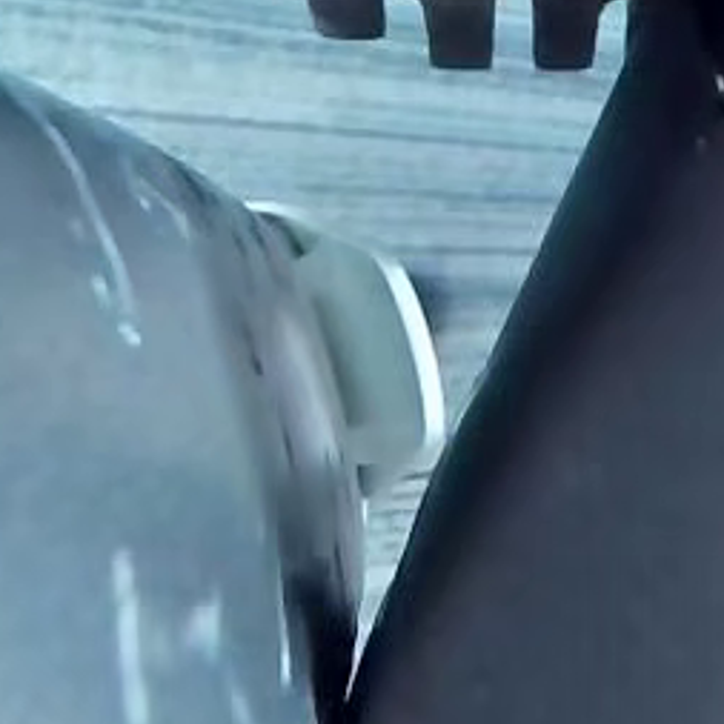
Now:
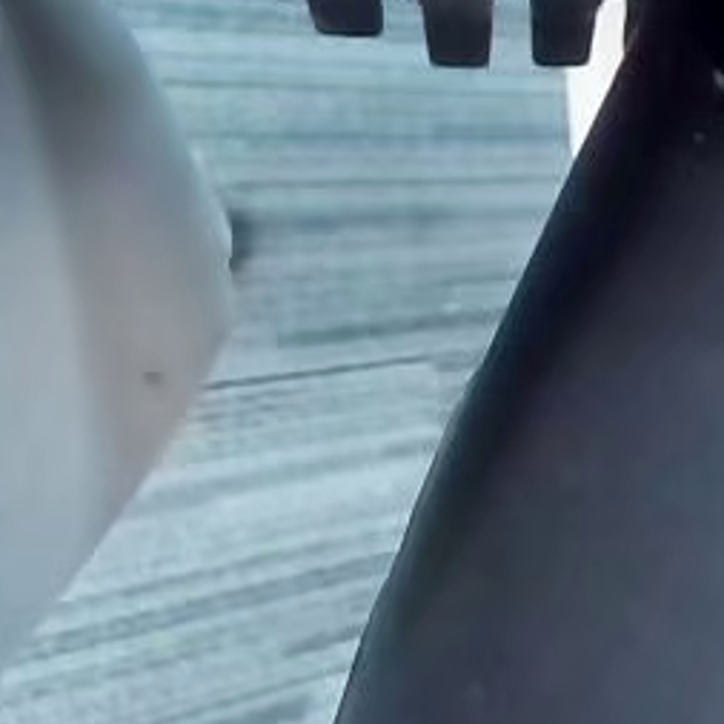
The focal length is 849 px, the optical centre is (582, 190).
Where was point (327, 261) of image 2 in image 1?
hidden
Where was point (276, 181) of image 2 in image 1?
[474, 247]
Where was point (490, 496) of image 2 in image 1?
on the gripper
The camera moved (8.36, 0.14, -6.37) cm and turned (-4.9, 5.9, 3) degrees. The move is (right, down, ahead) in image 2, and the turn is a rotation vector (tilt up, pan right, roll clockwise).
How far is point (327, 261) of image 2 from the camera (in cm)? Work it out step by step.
Match in image 1: hidden, so can't triangulate
Depth ≈ 55.2 cm
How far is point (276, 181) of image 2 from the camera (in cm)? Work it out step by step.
Match in image 1: (474, 247)
Lens distortion: small
Without the rotation = (474, 247) rotated by (4.9, -5.9, -3) degrees = (385, 183)
Shift in x = 385 − 276 = 109 px
Pixels from centre = 385 − 582 = -197 px
Depth = (focal length × move right − pixels from centre × move ahead) / shift = (849 × 8.36 − (-197) × (-6.37)) / 109 = (7097.64 − 1254.89) / 109 = 5842.75 / 109 = 53.6 cm
